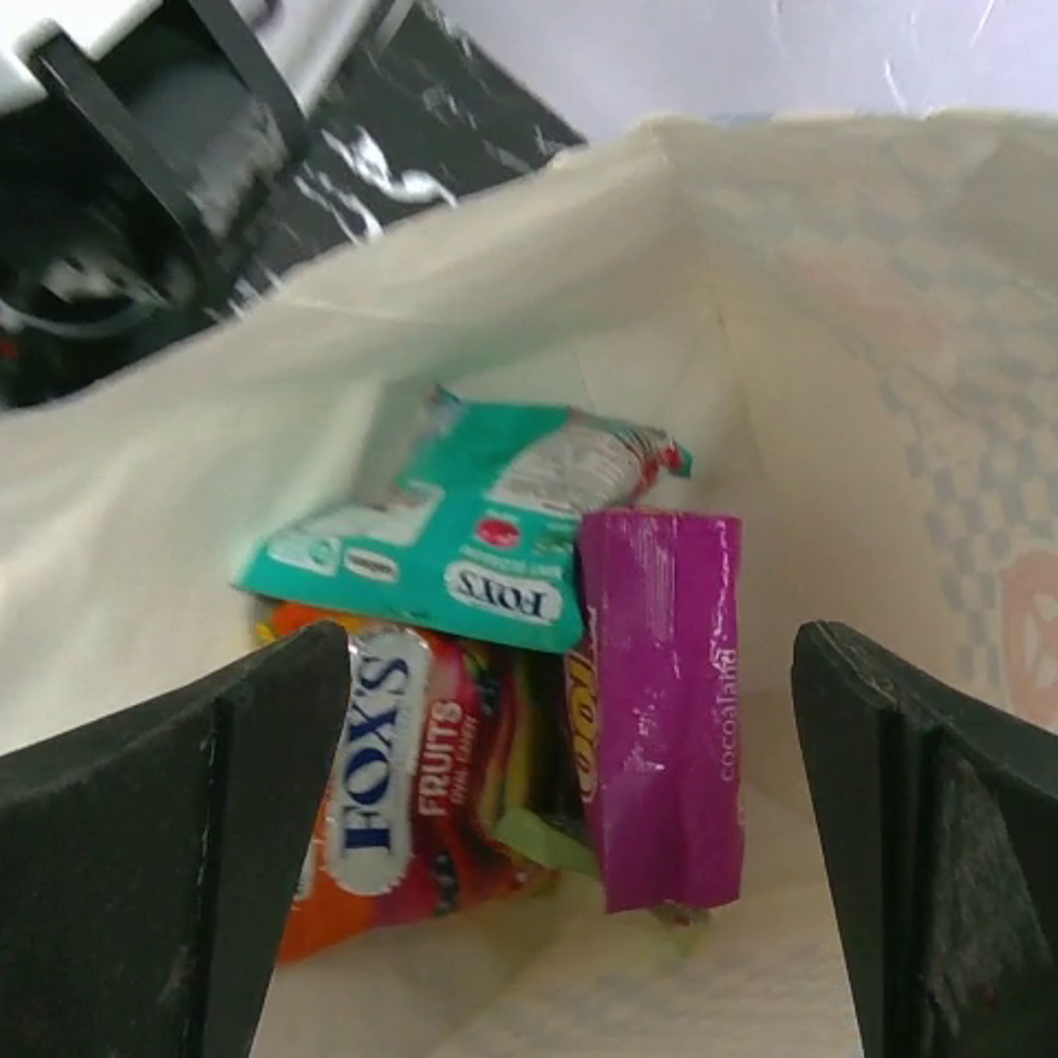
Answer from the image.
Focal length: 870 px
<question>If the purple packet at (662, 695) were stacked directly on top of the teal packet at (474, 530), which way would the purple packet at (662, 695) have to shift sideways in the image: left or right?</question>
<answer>left</answer>
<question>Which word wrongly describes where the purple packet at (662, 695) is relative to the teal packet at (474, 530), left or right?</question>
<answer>left</answer>
